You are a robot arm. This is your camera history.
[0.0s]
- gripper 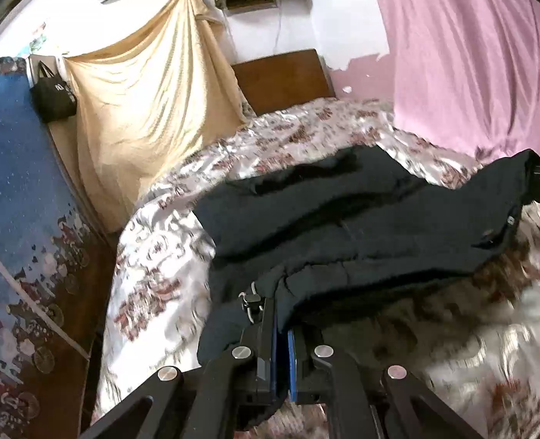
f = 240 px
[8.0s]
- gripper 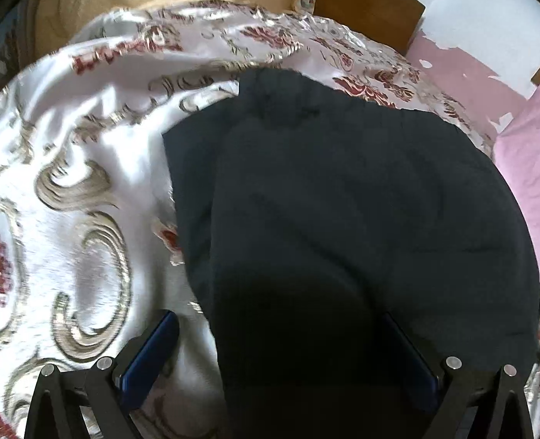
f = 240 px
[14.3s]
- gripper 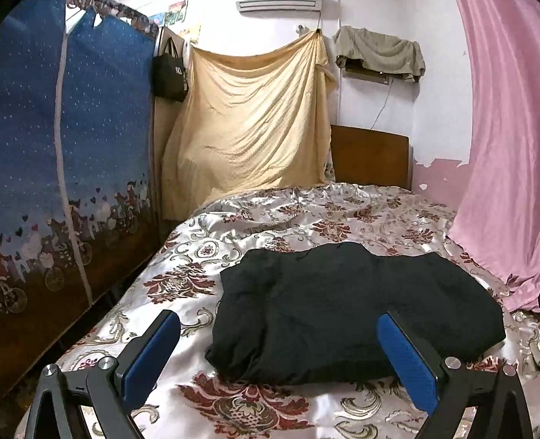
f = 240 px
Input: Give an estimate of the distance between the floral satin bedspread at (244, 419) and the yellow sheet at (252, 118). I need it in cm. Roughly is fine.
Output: About 169 centimeters.
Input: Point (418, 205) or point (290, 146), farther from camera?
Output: Point (290, 146).
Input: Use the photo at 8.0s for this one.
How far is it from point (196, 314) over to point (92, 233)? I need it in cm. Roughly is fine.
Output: About 7 centimeters.
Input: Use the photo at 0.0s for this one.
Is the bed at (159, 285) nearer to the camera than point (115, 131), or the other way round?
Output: The bed at (159, 285).
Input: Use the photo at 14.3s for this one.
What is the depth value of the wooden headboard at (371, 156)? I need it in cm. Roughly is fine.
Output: About 185 centimeters.
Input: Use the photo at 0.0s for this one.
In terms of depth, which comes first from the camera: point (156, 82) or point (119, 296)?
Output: Point (119, 296).
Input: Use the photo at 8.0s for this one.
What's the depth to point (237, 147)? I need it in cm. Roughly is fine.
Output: About 13 centimeters.
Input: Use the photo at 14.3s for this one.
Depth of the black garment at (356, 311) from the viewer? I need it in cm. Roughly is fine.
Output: About 29 centimeters.
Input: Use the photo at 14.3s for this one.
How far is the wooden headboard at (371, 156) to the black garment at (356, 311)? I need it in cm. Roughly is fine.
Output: About 185 centimeters.
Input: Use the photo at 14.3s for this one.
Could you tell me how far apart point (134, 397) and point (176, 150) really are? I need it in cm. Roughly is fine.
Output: About 160 centimeters.
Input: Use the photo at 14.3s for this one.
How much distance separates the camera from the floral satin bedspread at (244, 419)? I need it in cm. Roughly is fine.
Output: About 19 centimeters.
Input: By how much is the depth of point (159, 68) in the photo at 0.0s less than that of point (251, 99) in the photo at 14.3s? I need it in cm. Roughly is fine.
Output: 39 centimeters.
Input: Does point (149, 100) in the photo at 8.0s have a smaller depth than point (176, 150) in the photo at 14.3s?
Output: Yes.
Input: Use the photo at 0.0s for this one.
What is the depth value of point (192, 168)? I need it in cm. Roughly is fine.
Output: About 97 centimeters.
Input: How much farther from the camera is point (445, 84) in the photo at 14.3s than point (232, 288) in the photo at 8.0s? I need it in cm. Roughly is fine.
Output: 109 centimeters.
